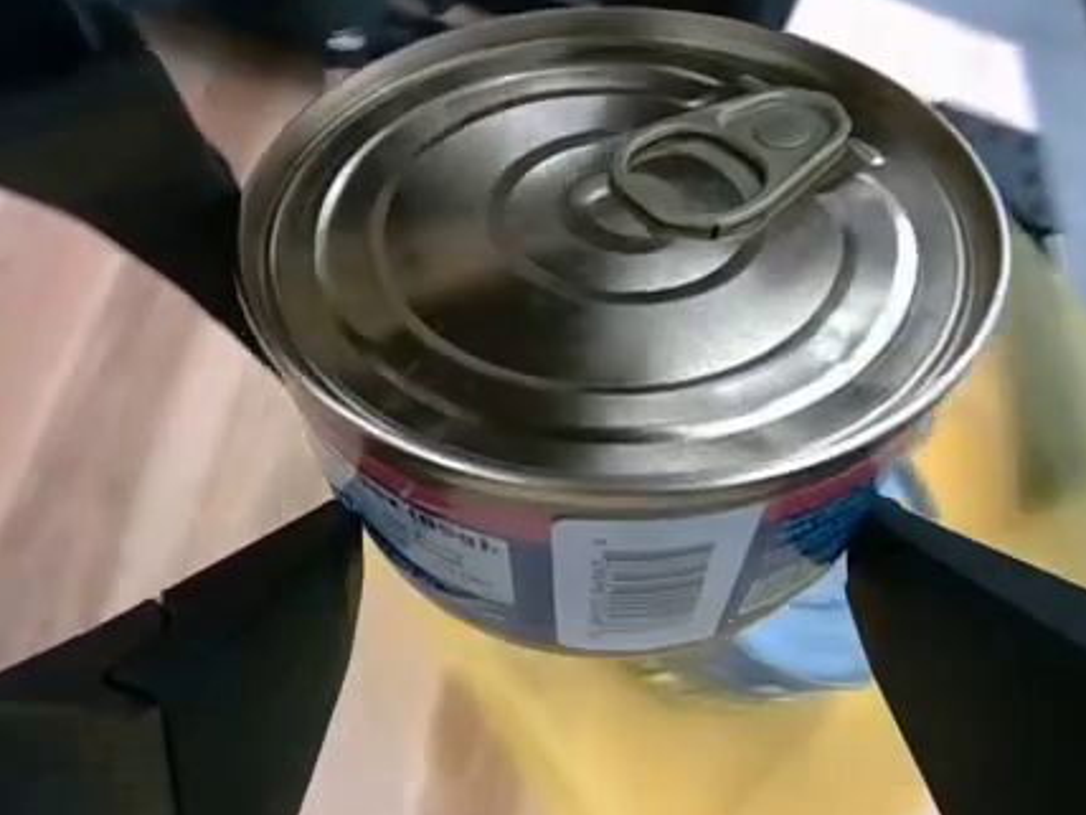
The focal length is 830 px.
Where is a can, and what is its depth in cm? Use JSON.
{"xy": [622, 247], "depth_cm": 8.3}
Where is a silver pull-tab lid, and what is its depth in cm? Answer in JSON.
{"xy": [765, 135], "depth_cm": 9.0}
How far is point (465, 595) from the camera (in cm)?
9.0
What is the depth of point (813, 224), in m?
0.085
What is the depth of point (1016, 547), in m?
0.314
